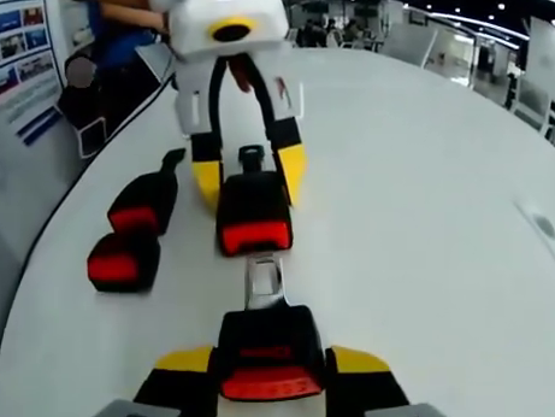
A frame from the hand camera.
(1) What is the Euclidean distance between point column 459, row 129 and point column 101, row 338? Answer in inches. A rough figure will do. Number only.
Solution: 22
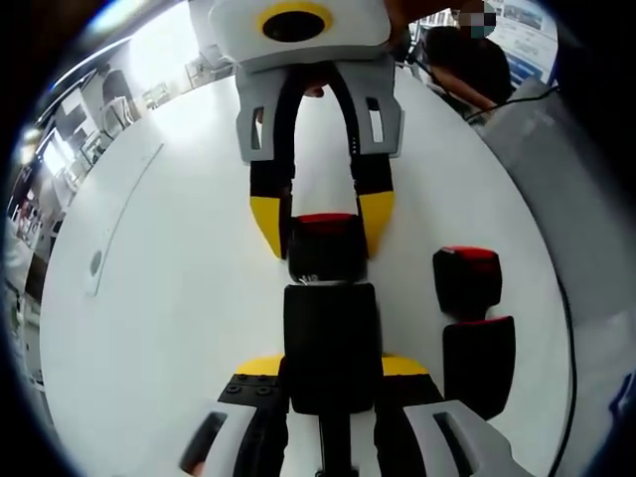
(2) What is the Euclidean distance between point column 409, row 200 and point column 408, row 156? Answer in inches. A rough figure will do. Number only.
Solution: 3
